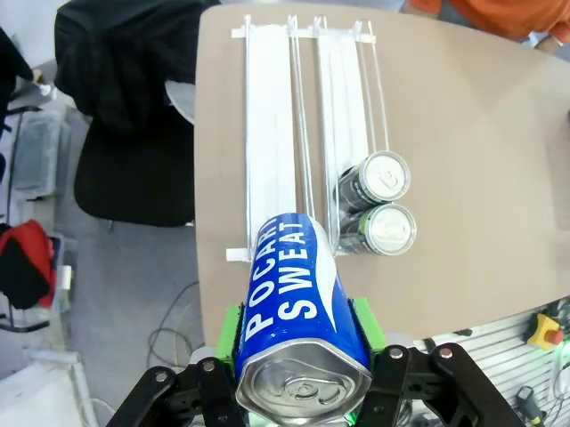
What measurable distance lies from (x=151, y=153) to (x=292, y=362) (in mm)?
990

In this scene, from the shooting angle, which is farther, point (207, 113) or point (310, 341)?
point (207, 113)

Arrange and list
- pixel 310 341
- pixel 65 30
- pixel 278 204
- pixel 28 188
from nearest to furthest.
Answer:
pixel 310 341 → pixel 278 204 → pixel 65 30 → pixel 28 188

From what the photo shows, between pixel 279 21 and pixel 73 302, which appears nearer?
pixel 279 21

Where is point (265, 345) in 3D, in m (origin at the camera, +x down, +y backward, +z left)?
(0.044, -0.106, 0.007)

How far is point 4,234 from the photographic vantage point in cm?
103.2

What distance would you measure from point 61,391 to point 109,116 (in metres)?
1.257

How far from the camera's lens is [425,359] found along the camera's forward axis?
0.101m

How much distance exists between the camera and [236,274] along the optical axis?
0.458 meters

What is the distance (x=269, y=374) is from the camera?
10.5cm

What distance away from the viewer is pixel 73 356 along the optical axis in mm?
1218

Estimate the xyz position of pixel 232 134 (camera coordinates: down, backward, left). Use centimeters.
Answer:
(-12.5, -46.7, 8.0)

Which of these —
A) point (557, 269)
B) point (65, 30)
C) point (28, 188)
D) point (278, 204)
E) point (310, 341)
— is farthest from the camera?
point (28, 188)

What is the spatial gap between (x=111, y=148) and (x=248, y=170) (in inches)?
28.72

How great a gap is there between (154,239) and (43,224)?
24.32 inches

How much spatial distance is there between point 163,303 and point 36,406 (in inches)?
30.98

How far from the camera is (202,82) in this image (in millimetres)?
471

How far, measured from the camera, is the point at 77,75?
0.705 metres

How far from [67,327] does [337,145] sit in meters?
1.515

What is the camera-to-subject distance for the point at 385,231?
0.326m

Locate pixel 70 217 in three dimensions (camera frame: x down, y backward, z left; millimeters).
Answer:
(-4, -1308, 1022)

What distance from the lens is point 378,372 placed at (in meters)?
0.092

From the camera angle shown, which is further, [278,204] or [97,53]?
[97,53]
